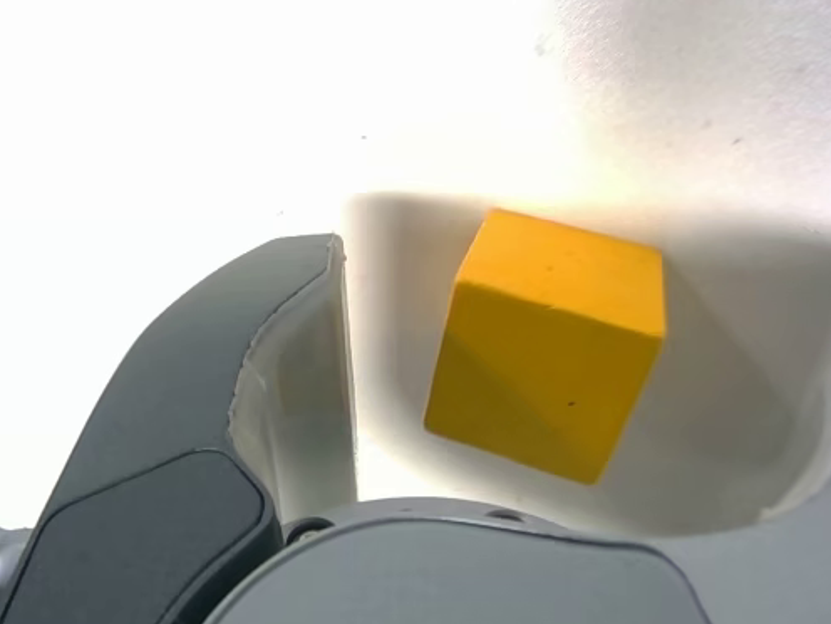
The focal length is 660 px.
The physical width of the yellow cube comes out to four centimetres.
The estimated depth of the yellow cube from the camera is thirteen centimetres.
